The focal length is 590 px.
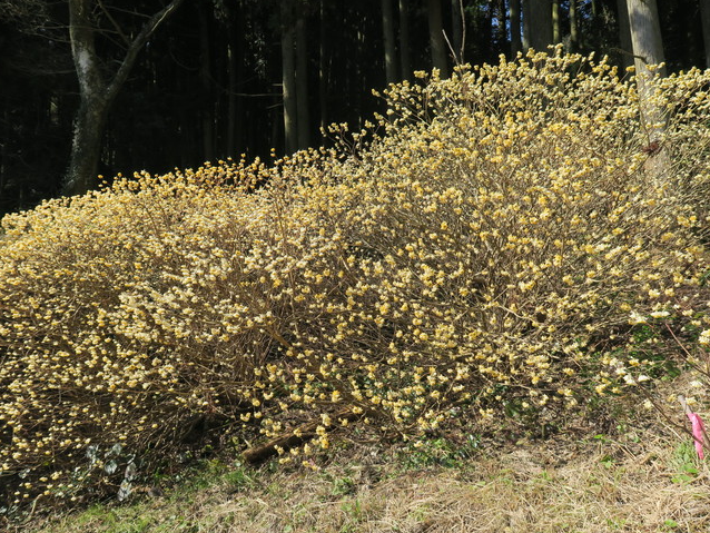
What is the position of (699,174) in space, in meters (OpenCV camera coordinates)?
(2.10, -0.56, 3.61)

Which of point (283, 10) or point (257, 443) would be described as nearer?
point (257, 443)

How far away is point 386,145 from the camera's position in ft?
15.0

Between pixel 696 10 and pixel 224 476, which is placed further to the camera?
pixel 696 10

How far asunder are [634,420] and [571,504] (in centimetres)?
63

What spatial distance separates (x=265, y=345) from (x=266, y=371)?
26 cm

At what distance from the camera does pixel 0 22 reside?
38.9ft

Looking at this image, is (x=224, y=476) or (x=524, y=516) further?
(x=224, y=476)

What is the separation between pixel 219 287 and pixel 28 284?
191 centimetres

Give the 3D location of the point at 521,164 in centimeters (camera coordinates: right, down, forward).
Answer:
(93, -57, 328)

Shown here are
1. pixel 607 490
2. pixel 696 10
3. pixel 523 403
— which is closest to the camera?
pixel 607 490

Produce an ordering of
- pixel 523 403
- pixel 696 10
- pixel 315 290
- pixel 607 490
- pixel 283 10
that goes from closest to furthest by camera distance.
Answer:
pixel 607 490 < pixel 523 403 < pixel 315 290 < pixel 283 10 < pixel 696 10

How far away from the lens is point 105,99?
9.60m

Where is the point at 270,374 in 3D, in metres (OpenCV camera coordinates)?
(-0.46, 0.58, 3.18)

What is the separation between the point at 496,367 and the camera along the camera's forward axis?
316 centimetres

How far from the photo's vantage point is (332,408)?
3516mm

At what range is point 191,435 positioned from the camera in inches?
159

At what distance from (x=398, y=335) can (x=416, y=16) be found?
47.6 ft

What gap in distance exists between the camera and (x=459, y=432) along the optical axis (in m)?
3.21

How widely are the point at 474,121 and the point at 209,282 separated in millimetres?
1872

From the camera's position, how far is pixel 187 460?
3.79 metres

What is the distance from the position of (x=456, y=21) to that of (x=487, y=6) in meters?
6.33

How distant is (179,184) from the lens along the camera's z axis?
482 cm
